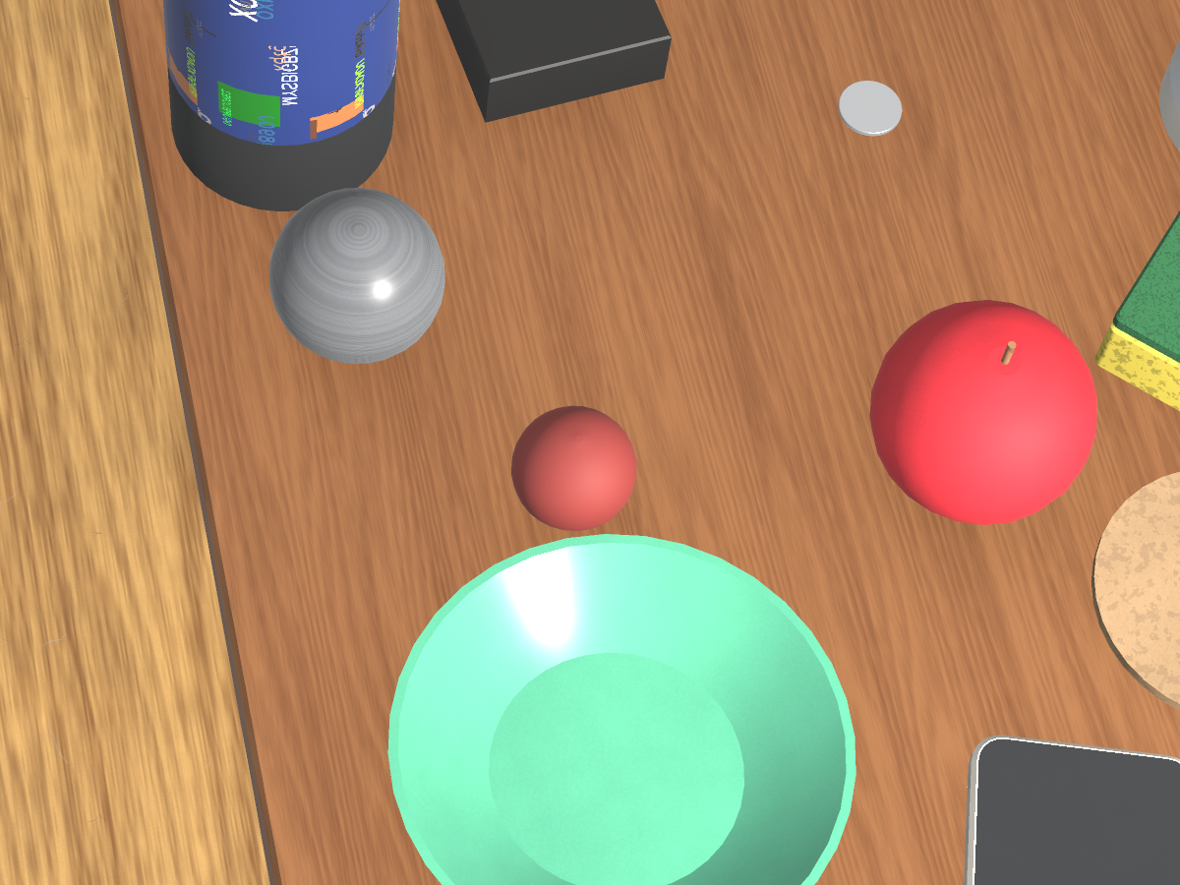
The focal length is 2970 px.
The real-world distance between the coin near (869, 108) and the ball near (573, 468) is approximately 200 millimetres.
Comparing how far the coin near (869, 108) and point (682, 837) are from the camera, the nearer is point (682, 837).
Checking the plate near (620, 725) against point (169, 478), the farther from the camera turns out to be point (169, 478).
